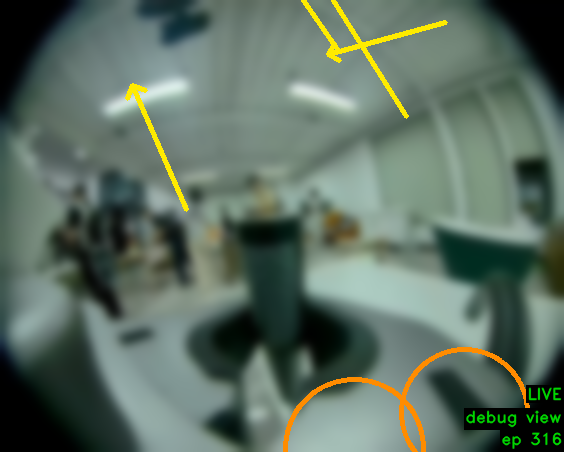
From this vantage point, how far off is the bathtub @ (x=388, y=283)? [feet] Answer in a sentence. I'd estimate 2 feet.
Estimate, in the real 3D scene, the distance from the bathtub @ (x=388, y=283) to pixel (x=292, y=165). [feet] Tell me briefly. About 16 feet apart.
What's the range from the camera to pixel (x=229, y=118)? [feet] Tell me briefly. Around 6 feet.
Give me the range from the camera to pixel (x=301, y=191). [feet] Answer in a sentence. That's 17 feet.
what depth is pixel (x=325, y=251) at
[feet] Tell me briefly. Roughly 10 feet.
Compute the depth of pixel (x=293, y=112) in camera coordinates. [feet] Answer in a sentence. It's 7 feet away.
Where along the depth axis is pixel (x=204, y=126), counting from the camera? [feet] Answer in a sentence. The camera is 7 feet from pixel (x=204, y=126).
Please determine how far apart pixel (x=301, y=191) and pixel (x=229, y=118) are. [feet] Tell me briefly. Best guess: 13 feet.
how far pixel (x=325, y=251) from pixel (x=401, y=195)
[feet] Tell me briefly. Best guess: 7 feet.
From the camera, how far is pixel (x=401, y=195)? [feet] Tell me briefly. Around 7 feet.
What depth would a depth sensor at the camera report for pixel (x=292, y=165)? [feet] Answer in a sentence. That's 16 feet.
